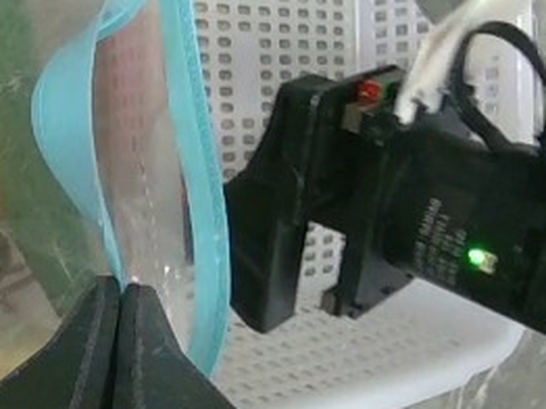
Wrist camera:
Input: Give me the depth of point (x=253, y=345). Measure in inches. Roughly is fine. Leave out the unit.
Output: 18
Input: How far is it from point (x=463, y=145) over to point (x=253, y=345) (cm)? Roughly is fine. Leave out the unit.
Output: 20
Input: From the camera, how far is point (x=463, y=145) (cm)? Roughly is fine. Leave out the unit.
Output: 30
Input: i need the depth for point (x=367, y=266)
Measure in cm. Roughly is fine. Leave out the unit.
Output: 31
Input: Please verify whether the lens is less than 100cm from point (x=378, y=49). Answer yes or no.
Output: yes
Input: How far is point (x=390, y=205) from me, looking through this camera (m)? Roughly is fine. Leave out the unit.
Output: 0.30
